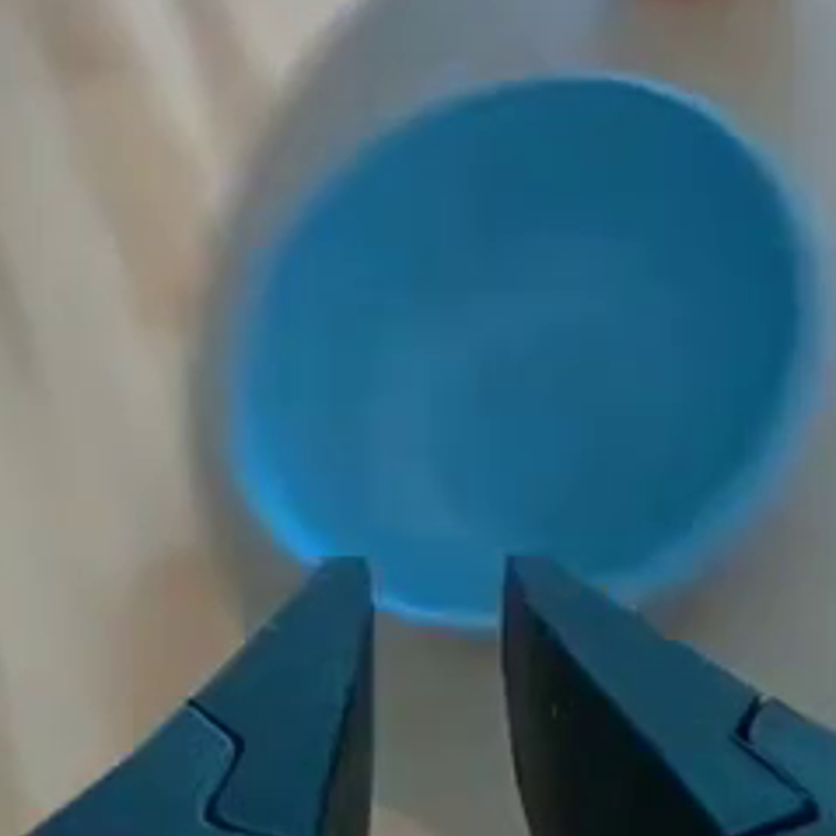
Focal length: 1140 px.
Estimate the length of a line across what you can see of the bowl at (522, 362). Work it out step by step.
Real size ≈ 14.5 cm
Edges: (232, 349), (820, 349)
Size in the image = 820 − 232 = 588 px
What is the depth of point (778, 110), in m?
0.347
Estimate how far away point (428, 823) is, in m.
0.310
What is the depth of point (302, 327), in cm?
31.5
